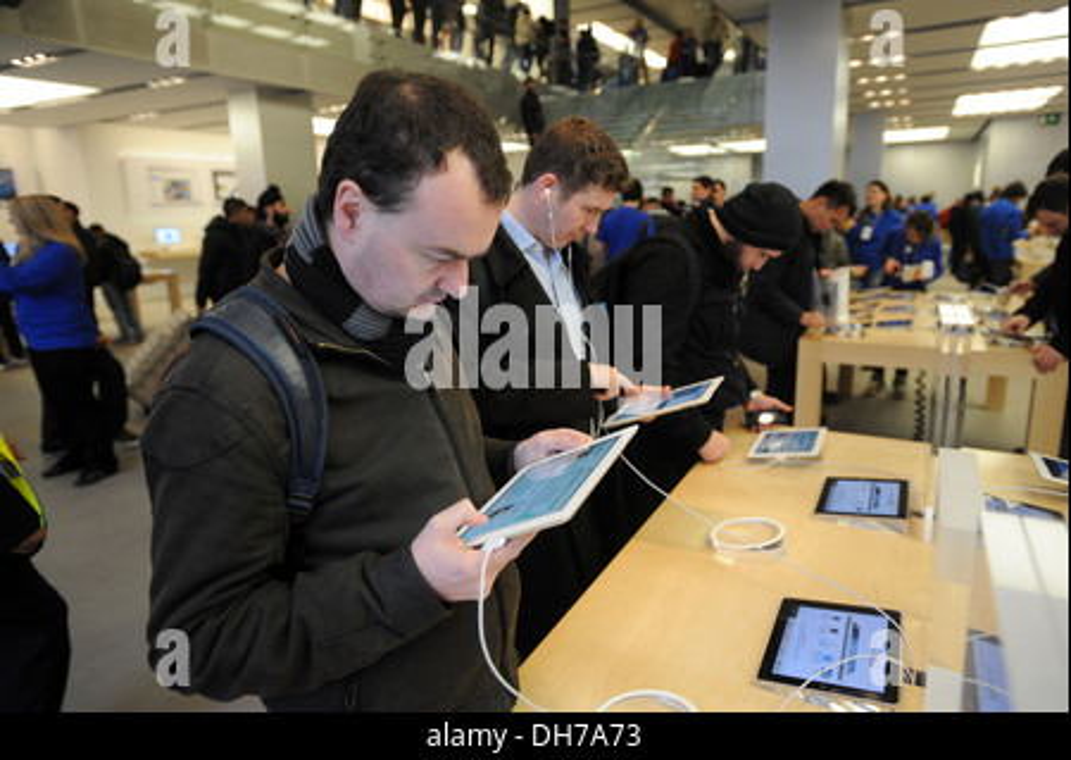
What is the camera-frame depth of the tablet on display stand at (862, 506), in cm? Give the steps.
Edge pixels: (818, 496), (908, 511)
Actual size parallel to the image plane ≈ 21.2 cm
Apparent size = √((908 − 818)² + (511 − 496)²) = 91 px
Focal length ≈ 660 px
Depth = focal length × actual size ÷ apparent size = 660 × 21.2 ÷ 91 = 153.8 cm
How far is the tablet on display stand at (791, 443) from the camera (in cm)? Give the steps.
Edge pixels: (750, 446), (823, 444)
Actual size parallel to the image plane ≈ 20.4 cm
Apparent size = √((823 − 750)² + (446 − 444)²) = 73 px
Depth = focal length × actual size ÷ apparent size = 660 × 20.4 ÷ 73 = 184.4 cm
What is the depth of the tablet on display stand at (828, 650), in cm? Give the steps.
Edge pixels: (766, 642), (901, 665)
Actual size parallel to the image plane ≈ 20.6 cm
Apparent size = √((901 − 766)² + (665 − 642)²) = 137 px
Depth = focal length × actual size ÷ apparent size = 660 × 20.6 ÷ 137 = 99.2 cm
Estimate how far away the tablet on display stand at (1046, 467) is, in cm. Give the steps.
Edge pixels: (1029, 456), (1068, 464)
Actual size parallel to the image plane ≈ 9.9 cm
Apparent size = √((1068 − 1029)² + (464 − 456)²) = 40 px
Depth = focal length × actual size ÷ apparent size = 660 × 9.9 ÷ 40 = 163.3 cm
